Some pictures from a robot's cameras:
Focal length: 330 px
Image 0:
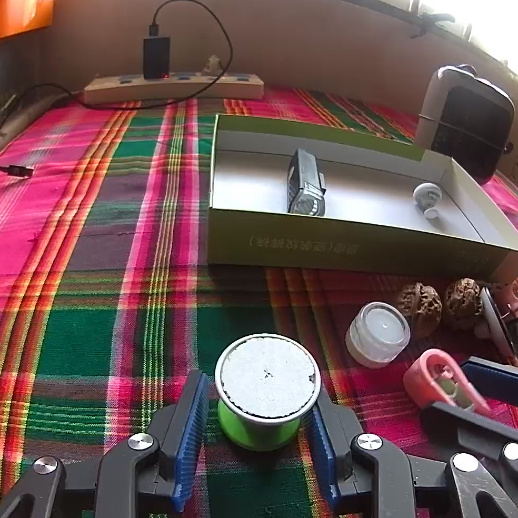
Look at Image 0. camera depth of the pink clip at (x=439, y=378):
127 millimetres
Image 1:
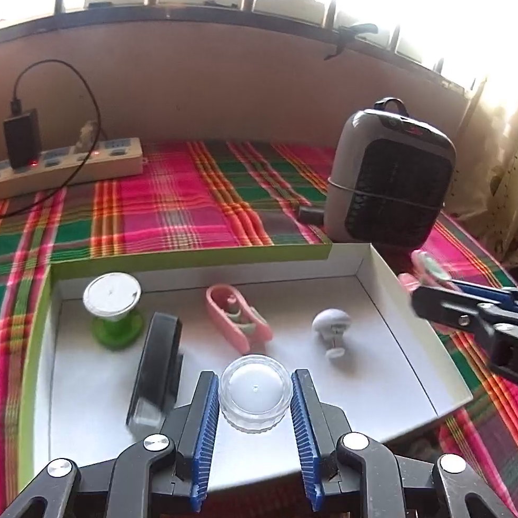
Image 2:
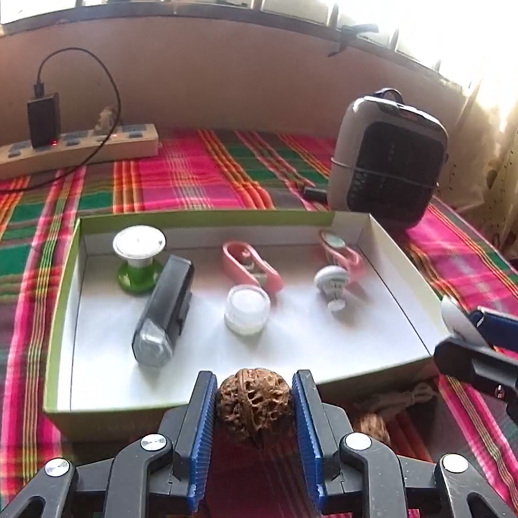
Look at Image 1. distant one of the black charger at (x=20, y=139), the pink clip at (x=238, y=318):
The black charger
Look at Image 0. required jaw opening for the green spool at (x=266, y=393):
32 millimetres
